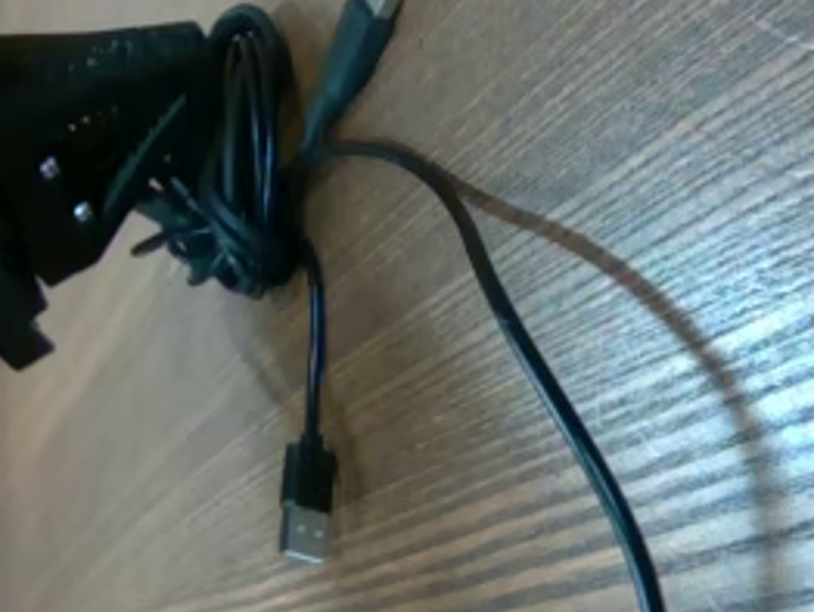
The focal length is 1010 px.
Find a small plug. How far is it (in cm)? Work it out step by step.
Pixel: (306, 461)
Edges: (305, 560), (311, 433)
Size in the image = √((311 − 305)² + (560 − 433)²) = 127 px
Actual size ≈ 3.5 cm
Depth = focal length × actual size ÷ size in the image = 1010 × 3.5 ÷ 127 = 27.8 cm
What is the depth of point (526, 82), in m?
0.200
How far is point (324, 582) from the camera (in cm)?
27.0
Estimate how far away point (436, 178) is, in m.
0.227
